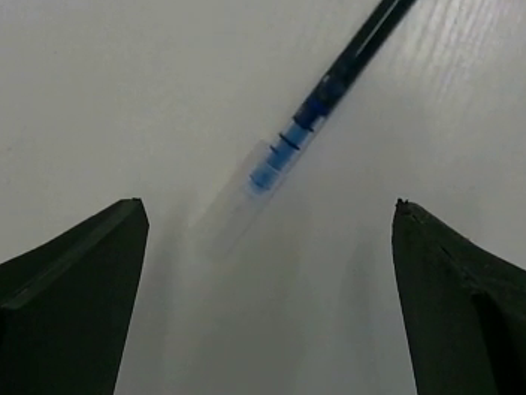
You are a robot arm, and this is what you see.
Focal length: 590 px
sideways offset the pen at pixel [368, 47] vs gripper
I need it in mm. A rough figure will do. right: 34 millimeters
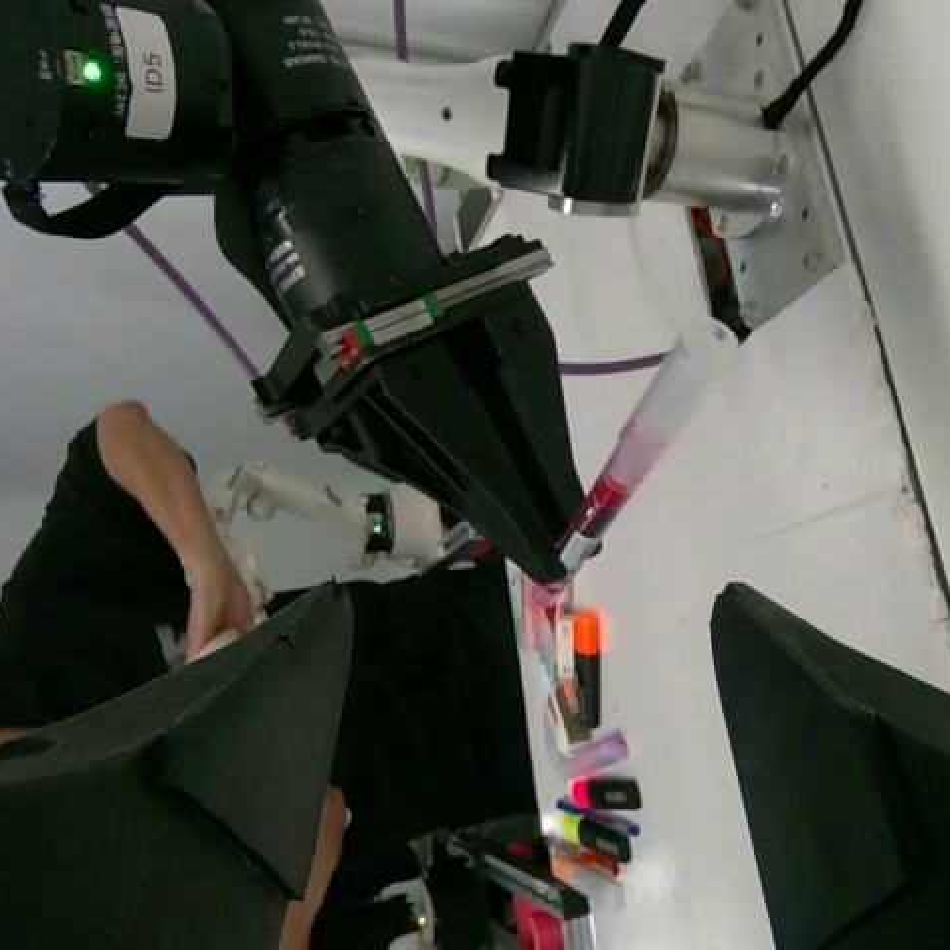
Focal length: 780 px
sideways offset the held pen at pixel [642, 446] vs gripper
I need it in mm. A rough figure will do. right: 23 millimeters
